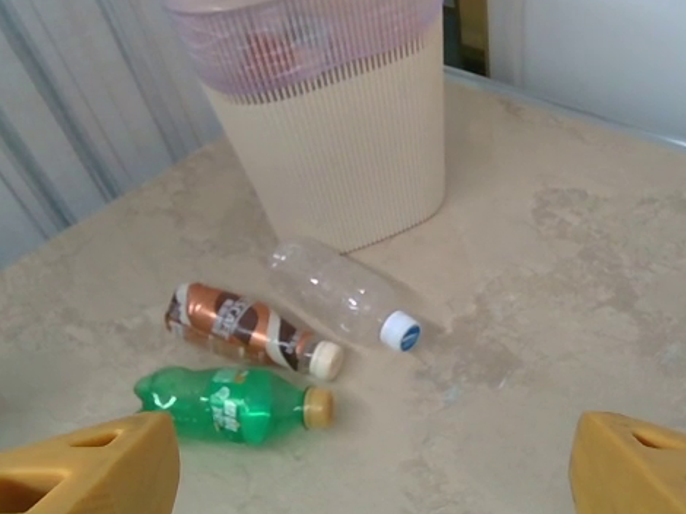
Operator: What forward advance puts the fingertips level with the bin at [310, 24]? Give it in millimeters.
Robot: About 414 mm.
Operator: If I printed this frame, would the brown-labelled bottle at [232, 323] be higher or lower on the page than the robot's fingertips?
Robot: Higher.
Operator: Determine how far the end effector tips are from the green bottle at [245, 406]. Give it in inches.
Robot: About 14.4 in.
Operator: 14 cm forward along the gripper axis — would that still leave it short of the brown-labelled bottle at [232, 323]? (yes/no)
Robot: Yes.
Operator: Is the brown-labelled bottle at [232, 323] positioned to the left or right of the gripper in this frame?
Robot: Left.
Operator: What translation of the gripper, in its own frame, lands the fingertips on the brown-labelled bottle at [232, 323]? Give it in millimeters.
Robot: Left 124 mm, down 223 mm and forward 340 mm.
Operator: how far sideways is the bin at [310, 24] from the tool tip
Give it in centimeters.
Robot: Left 5.4 cm.
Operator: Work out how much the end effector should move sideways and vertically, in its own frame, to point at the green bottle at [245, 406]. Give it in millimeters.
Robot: Left 98 mm and down 241 mm.
